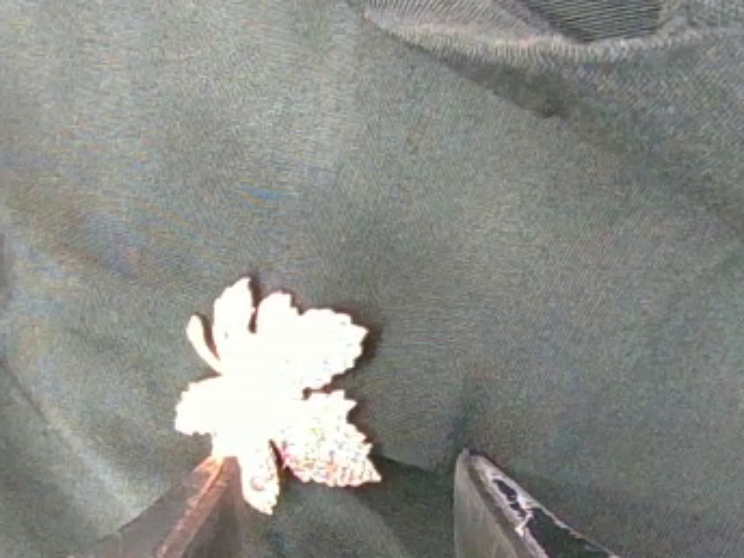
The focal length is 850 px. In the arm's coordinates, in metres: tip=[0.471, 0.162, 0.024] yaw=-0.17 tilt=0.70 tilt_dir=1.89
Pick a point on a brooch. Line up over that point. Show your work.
Brooch: pixel (273, 396)
Going straight down, the gripper lands at: (351, 470)
Gap right in the image ≈ -0.015 m
Gap up in the image ≈ 0.012 m
Image right, in the arm's axes = (cos(yaw), sin(yaw)) = (cos(-0.17), sin(-0.17)) = (0.986, -0.169)
Image up, in the arm's axes = (-sin(yaw), cos(yaw)) = (0.169, 0.986)
Move = gap right · image right + gap up · image up = -0.015 · (0.986, -0.169) + 0.012 · (0.169, 0.986) = (-0.013, 0.014) m
Goal = tip + move = (0.471, 0.162) + (-0.013, 0.014) = (0.458, 0.176) m
Distance to move = √((-0.013)² + 0.014²) = 0.019 m
Lined up before the move (within 0.02 m)? 0.019 < 0.02, so yes
